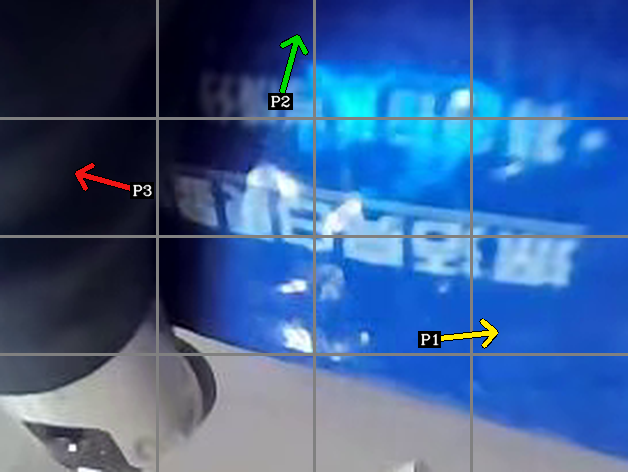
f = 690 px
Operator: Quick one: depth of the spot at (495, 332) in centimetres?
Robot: 7.8 centimeters
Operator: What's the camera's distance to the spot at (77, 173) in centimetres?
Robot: 6.6 centimeters
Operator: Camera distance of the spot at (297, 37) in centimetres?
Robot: 7.5 centimeters
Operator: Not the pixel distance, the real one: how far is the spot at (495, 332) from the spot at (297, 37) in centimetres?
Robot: 3.7 centimeters
